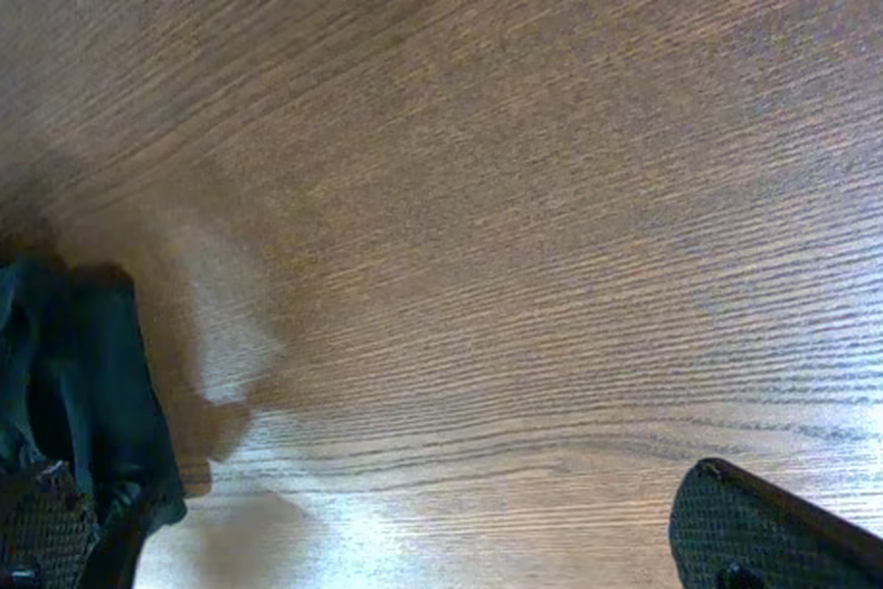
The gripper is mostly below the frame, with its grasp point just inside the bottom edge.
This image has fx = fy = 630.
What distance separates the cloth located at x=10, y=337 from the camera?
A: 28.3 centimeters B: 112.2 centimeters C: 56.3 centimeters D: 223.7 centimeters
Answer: A
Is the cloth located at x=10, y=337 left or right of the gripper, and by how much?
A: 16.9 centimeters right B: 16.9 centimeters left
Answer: B
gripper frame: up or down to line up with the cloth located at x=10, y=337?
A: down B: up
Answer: A
